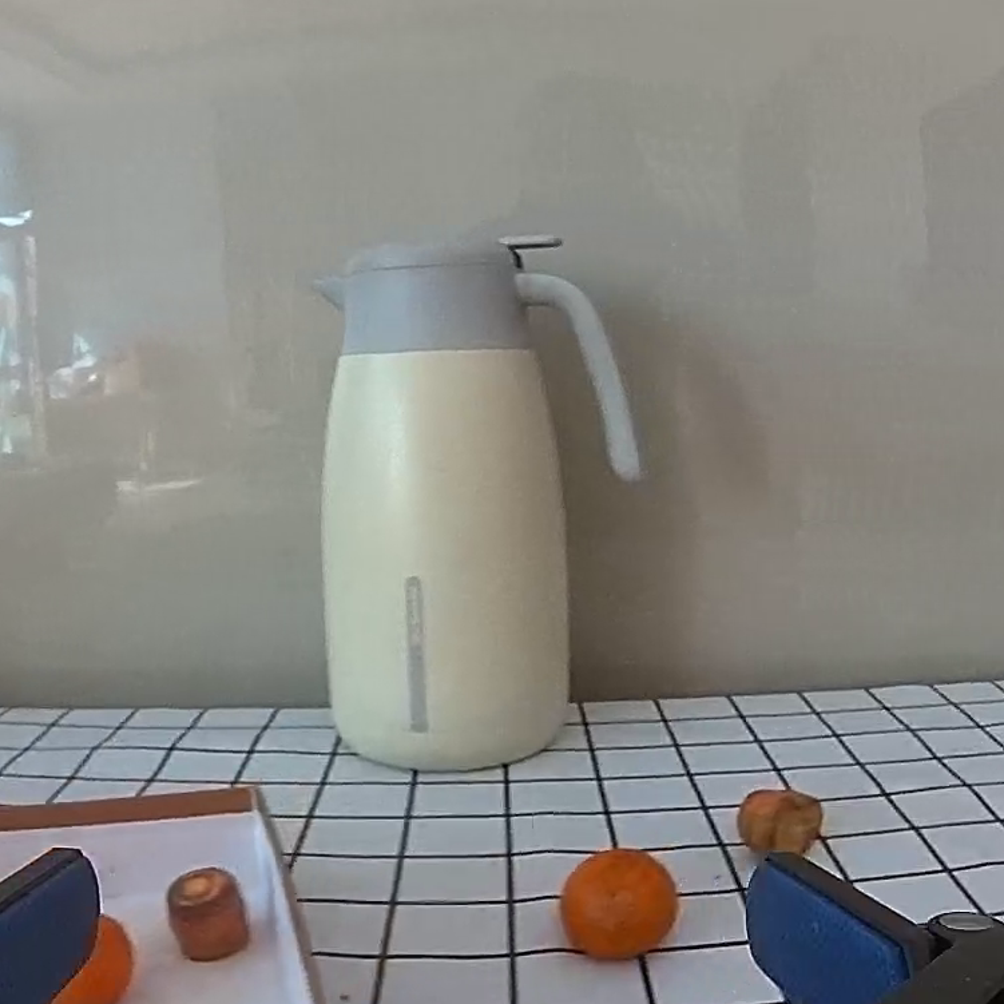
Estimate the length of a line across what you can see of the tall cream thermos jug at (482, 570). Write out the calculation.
True size ≈ 26.7 cm
Endpoints: (476, 240), (486, 764)
Apparent size = √((486 - 476)² + (764 - 240)²) = 524 px
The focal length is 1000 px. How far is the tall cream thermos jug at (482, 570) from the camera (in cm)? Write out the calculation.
Depth = focal length · true size / apparent size = 1000 · 26.7 / 524 = 51.0 cm
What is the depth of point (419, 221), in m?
0.59
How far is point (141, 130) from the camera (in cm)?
58.6
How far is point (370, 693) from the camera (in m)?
0.52
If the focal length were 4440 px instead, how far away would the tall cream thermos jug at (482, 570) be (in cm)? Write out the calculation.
Depth = focal length · true size / apparent size = 4440 · 26.7 / 524 = 226.2 cm
